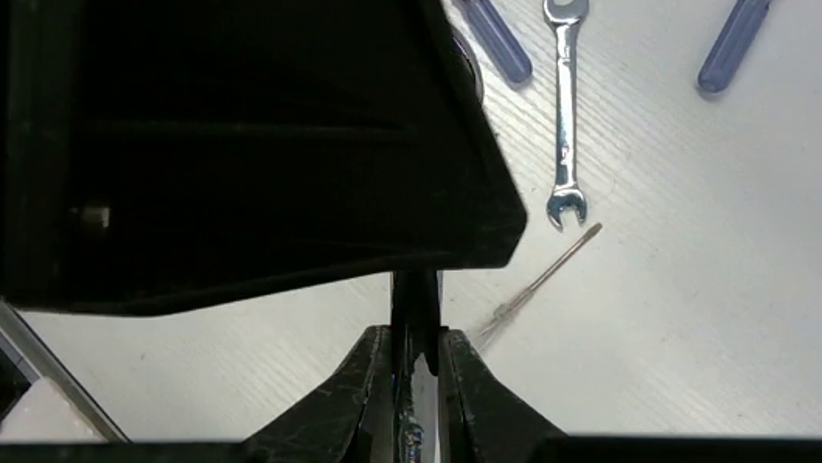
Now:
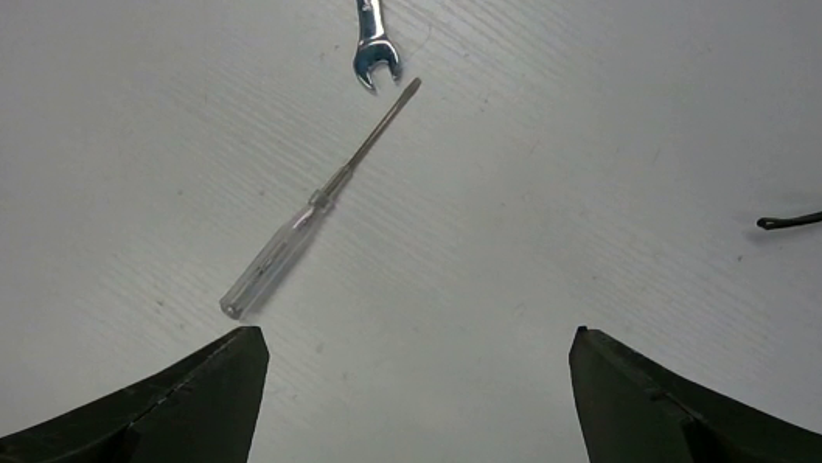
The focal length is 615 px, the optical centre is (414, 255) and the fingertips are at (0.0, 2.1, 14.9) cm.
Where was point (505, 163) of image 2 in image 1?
[668, 304]
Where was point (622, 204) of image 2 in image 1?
[771, 353]
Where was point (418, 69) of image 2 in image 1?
[600, 215]
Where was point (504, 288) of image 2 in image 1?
[655, 411]
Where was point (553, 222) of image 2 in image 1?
[706, 361]
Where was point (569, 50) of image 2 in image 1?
[733, 216]
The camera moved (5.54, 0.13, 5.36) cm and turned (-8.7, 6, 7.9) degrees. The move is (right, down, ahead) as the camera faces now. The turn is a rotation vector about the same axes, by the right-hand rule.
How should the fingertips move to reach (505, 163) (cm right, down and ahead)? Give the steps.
Same point in image 1: (668, 304)
Lens distortion: small
With the camera's turn undone = (668, 304) rotated by (8.7, -6, -7.9) degrees = (594, 181)
Parallax in x = 594 - 505 = 89 px
Pixels from centre = 594 - 414 = 180 px
Depth = (focal length × move right - pixels from centre × move ahead) / parallax = (615 × 5.54 - 180 × 5.36) / 89 = (3407.1 - 964.8) / 89 = 2442.3 / 89 = 27.4 cm
Right of the camera = (x - centre x) × depth / focal length = (505 - 414) × 27.4 / 615 = 4.1 cm
Down from the camera = (y - centre y) × depth / focal length = (163 - 255) × 27.4 / 615 = -4.1 cm
From the fingertips = (right, down, depth) - fingertips = (4.1, -4.1, 27.4) - (0.0, 2.1, 14.9) = (4.1, -6.2, 12.5) cm
Would closing now pinch that exact spot? no
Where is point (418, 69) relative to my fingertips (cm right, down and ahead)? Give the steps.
Same point in image 1: (600, 215)
Lens distortion: small
With the camera's turn undone = (600, 215) rotated by (8.7, -6, -7.9) degrees = (522, 101)
Parallax in x = 522 - 418 = 104 px
Pixels from centre = 522 - 414 = 108 px
Depth = (focal length × move right - pixels from centre × move ahead) / parallax = (615 × 5.54 - 108 × 5.36) / 104 = (3407.1 - 578.88) / 104 = 2828.22 / 104 = 27.2 cm
Right of the camera = (x - centre x) × depth / focal length = (418 - 414) × 27.2 / 615 = 0.2 cm
Down from the camera = (y - centre y) × depth / focal length = (69 - 255) × 27.2 / 615 = -8.2 cm
From the fingertips = (right, down, depth) - fingertips = (0.2, -8.2, 27.2) - (0.0, 2.1, 14.9) = (0.2, -10.3, 12.3) cm
Would closing now pinch that exact spot? no
